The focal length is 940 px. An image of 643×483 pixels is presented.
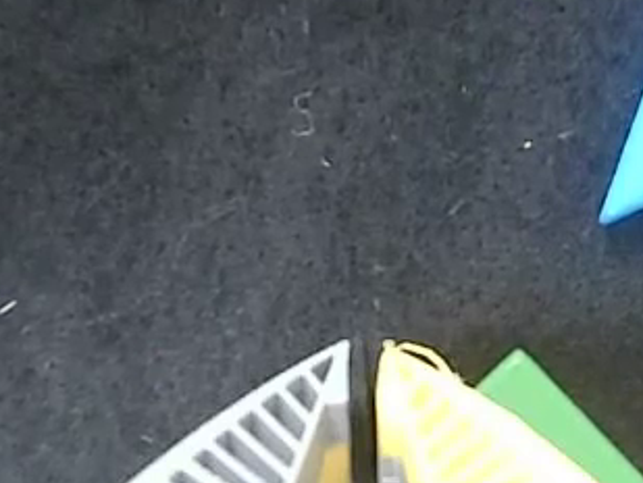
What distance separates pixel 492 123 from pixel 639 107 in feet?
0.07

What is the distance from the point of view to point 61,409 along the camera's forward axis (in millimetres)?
141

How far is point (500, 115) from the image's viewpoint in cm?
13.2

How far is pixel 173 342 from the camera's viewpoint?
0.14 m

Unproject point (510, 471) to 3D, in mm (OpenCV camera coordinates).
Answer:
(20, 25, 101)

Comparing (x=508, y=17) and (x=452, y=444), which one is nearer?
(x=452, y=444)

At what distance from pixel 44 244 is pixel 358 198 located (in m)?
0.05

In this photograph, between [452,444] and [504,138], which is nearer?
[452,444]

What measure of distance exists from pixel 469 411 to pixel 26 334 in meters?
0.07

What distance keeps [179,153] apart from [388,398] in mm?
49

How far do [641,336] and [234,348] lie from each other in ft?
0.19

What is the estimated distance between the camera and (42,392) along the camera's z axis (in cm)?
14.1

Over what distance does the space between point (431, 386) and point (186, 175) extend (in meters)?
0.05

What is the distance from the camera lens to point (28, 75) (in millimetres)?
145

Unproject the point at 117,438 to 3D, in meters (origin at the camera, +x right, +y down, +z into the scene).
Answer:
(-0.029, 0.028, 0.139)

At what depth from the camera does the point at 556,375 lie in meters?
0.13

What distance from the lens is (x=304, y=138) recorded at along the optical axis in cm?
13.7

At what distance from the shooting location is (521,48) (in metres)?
0.13

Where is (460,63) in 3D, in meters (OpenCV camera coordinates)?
(0.020, -0.025, 0.133)

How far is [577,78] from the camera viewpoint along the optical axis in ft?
0.43
